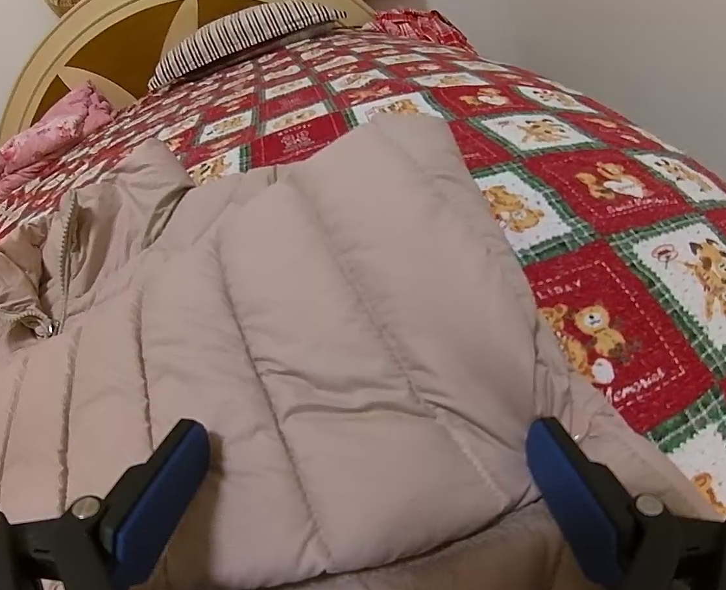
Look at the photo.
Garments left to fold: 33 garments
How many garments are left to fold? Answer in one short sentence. There are 33 garments left to fold.
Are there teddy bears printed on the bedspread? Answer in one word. Yes
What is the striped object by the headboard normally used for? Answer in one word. Sleeping
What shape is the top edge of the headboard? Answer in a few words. A curved arch
Which is nearer to us in this shot, the striped pillow at (246, 30) or the beige quilted jacket at (311, 323)? the beige quilted jacket
does the camera sit more than 6 centimeters from the spot at (244, 344)
True or false? true
